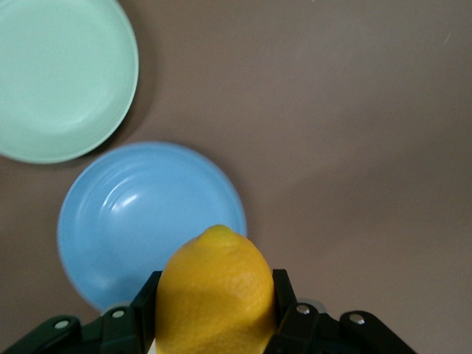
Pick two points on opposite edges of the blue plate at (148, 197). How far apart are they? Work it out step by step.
Actual span ≈ 20.1 cm
Edge pixels: (61, 259), (219, 169)
Span in pixels = √((219 - 61)² + (259 - 169)²) = 182 px
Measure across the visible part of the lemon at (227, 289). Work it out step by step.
Actual span ≈ 5.4 cm
Edge pixels: (157, 289), (273, 289)
Span in pixels = 273 - 157 = 116 px
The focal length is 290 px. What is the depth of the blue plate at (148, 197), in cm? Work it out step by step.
Distance = focal length × actual span / span in pixels = 290 × 20.1 / 182 = 32.0 cm
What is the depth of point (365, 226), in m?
0.338
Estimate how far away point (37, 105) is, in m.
0.316
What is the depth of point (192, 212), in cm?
32.7
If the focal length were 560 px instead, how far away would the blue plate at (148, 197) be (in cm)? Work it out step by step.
Distance = focal length × actual span / span in pixels = 560 × 20.1 / 182 = 61.8 cm
